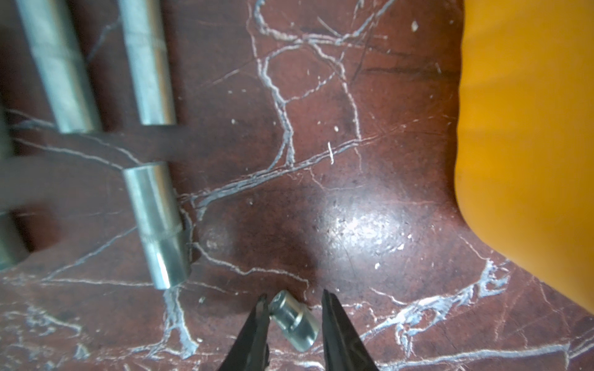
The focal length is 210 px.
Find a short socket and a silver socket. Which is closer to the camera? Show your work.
Short socket: pixel (298, 323), depth ≈ 9.8 cm
Silver socket: pixel (147, 178), depth ≈ 7.8 cm
Depths: 7.8 < 9.8
Closer: silver socket
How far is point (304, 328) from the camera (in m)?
0.10
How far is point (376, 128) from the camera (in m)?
0.09
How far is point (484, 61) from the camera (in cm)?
7.4
